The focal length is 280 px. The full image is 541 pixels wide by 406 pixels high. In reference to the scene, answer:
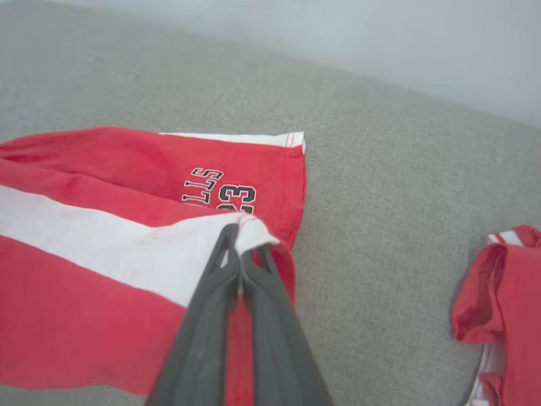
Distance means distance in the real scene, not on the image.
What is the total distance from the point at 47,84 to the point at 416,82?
0.544 meters

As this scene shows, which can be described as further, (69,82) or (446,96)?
(446,96)

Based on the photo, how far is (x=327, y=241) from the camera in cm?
23.8

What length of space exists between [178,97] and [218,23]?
306 millimetres

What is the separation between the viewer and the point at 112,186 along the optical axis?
0.208 meters

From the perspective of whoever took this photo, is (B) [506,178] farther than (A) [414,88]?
No

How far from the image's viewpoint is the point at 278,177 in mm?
261

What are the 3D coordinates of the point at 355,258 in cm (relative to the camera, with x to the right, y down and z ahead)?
(7.0, 4.6, 23.2)

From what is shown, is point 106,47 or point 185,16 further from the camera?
point 185,16

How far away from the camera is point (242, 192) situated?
0.821 ft

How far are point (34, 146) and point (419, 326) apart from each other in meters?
0.386

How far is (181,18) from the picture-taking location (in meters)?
0.556

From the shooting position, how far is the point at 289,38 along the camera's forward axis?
1.676ft

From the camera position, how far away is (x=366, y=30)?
46.0 cm

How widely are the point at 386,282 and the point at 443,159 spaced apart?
15.2cm

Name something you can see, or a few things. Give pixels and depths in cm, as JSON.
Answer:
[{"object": "lettering", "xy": [222, 192], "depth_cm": 24.9}]

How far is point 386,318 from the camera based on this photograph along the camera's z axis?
0.211m

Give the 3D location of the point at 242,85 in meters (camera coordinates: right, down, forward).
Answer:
(-0.034, -0.139, 0.339)
